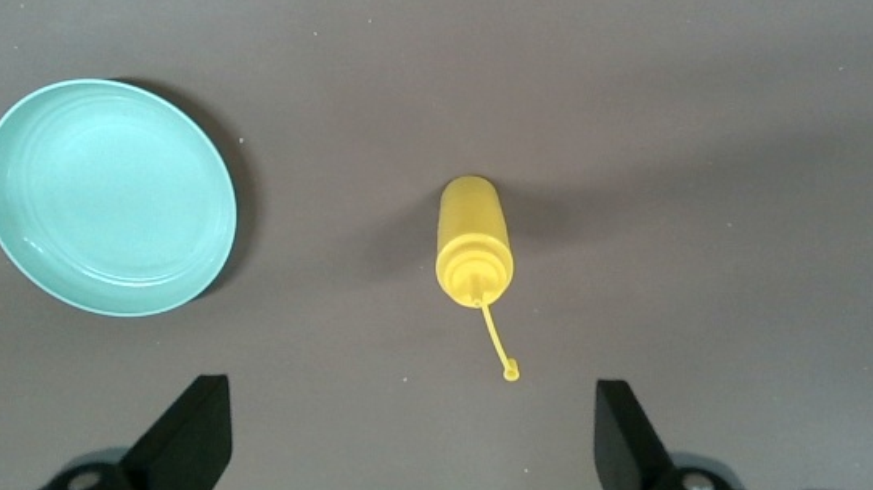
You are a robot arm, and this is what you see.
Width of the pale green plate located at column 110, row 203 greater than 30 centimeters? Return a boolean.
False
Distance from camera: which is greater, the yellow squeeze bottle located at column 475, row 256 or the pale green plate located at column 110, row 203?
The pale green plate
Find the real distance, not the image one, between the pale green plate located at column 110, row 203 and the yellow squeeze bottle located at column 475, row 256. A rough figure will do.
~0.32 meters
